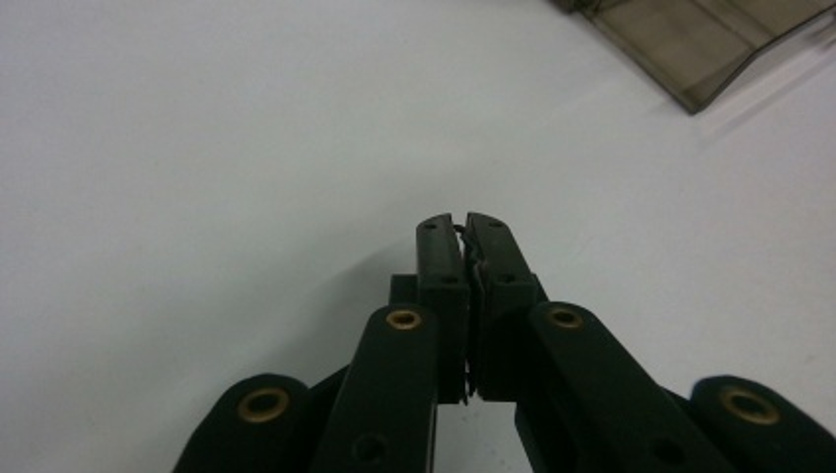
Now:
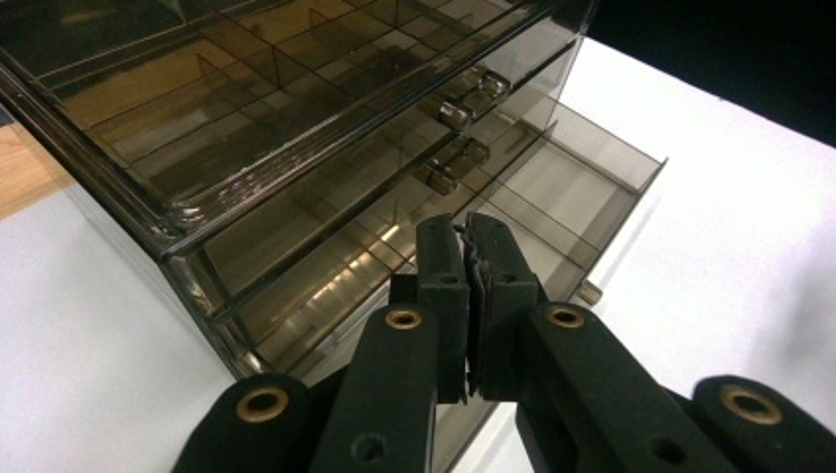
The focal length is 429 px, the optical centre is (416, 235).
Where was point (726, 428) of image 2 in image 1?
on the gripper
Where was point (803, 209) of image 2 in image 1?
out of view
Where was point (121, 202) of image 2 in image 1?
moved
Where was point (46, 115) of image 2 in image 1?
out of view
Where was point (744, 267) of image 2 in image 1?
out of view
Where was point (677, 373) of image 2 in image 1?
out of view
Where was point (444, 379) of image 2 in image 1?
on the gripper
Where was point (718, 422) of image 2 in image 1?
on the gripper
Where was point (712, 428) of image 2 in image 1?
on the gripper
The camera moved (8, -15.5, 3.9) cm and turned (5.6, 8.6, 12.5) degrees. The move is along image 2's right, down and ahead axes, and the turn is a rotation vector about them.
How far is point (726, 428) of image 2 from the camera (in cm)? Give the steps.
Same point in image 1: it moves with the camera, so can't triangulate
Depth ~ 5.3 cm
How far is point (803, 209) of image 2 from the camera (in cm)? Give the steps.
Same point in image 1: out of view, so can't triangulate
Depth ~ 26.7 cm
